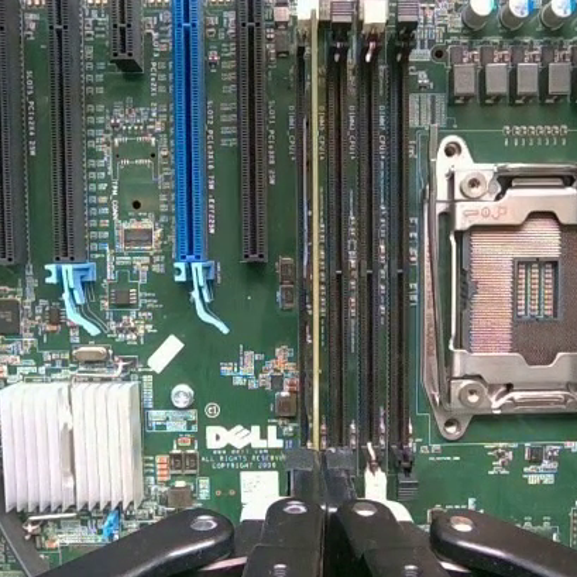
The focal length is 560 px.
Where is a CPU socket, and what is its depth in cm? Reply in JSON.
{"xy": [538, 288], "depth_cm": 18.8}
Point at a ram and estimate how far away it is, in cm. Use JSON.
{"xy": [316, 230], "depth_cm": 18.5}
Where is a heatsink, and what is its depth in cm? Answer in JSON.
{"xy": [72, 443], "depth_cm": 18.6}
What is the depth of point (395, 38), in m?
0.18
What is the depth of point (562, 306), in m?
0.19
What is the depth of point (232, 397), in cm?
19.3
